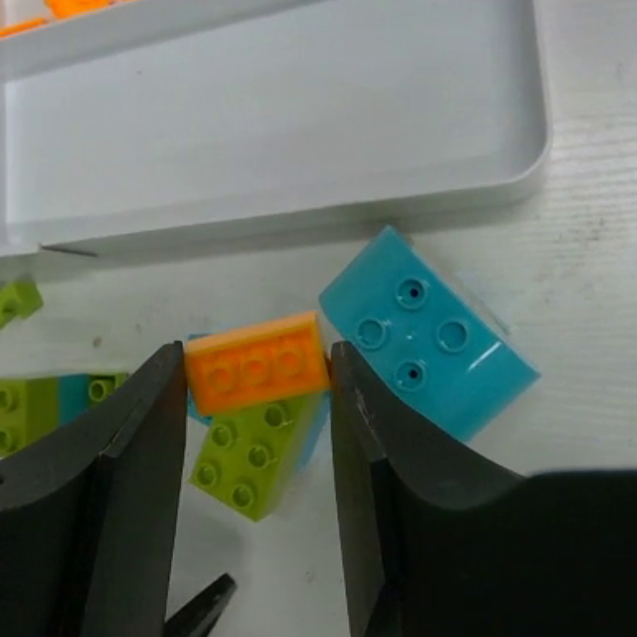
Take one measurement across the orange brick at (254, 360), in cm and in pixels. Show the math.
Physical size ~ 1.6 cm
Edges: (247, 328), (264, 402)
Size in pixels = sqrt((264 - 247)**2 + (402 - 328)**2) = 76 px
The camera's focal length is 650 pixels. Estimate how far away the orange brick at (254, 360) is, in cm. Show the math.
Depth = focal length * physical size / size in pixels = 650 * 1.6 / 76 = 13.7 cm
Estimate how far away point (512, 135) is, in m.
0.24
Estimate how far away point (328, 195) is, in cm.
27.2
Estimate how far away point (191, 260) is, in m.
0.30
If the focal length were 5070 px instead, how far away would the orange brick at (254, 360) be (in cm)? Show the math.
Depth = focal length * physical size / size in pixels = 5070 * 1.6 / 76 = 106.7 cm
